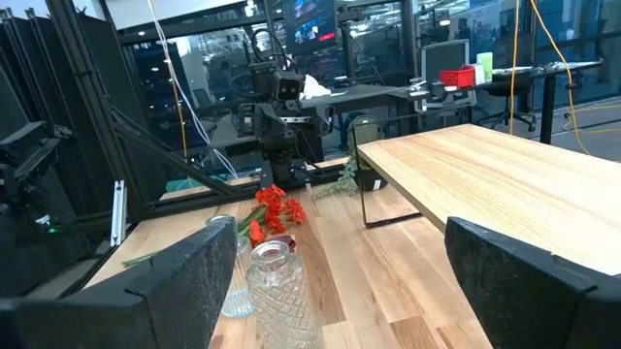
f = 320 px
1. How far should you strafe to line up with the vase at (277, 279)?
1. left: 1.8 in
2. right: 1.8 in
1
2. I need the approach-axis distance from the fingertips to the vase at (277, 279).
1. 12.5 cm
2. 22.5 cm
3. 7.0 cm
1
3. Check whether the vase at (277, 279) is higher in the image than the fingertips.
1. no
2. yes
1
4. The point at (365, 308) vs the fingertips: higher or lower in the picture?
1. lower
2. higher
1
